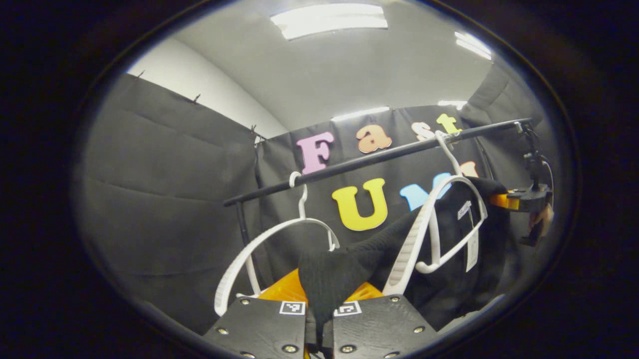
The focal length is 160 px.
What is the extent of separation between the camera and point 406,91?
199.3 centimetres

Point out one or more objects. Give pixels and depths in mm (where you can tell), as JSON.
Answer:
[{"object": "white hanger", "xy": [424, 234]}, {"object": "black knit garment", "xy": [426, 292]}, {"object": "black rail", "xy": [379, 157], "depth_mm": 244}]

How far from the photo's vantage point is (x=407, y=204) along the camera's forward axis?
2.656ft

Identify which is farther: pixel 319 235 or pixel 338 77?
pixel 338 77

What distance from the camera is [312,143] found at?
3.703 feet

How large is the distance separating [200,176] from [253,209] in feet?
1.34

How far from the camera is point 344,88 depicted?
2.02 metres

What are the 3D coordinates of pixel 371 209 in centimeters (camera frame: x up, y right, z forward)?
(-18.2, 29.7, 87.7)

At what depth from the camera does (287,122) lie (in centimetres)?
257.7

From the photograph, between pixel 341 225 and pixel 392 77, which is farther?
pixel 392 77

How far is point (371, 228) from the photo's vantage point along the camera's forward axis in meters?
0.82

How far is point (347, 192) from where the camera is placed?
3.047 ft

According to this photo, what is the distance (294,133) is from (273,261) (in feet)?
3.62

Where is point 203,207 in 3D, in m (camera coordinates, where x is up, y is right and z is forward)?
(-0.148, -0.574, 0.633)

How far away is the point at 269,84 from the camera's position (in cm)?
175.1

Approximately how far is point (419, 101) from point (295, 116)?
225.0 centimetres

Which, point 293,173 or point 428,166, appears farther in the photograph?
point 428,166

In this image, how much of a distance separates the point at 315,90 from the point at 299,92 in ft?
0.79
